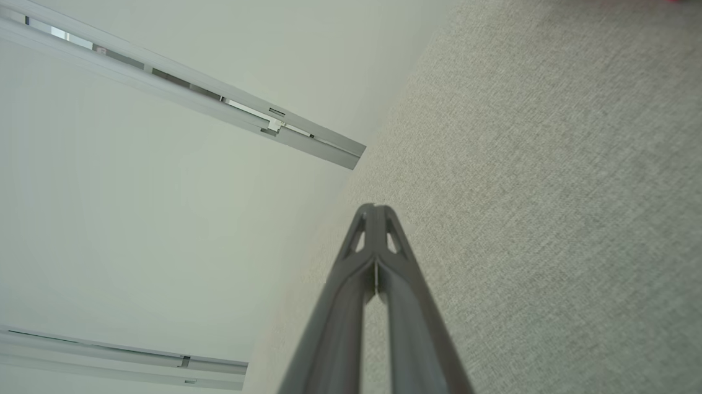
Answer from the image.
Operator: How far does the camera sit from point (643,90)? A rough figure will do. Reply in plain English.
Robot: From where the picture was taken, point (643,90) is about 123 mm away.
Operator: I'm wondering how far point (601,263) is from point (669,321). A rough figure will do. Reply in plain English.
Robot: The estimated distance from point (601,263) to point (669,321) is 29 mm.
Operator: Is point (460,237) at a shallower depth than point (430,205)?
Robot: Yes
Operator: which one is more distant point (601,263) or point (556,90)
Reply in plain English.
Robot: Between point (601,263) and point (556,90), the one lying at greater depth is point (556,90).
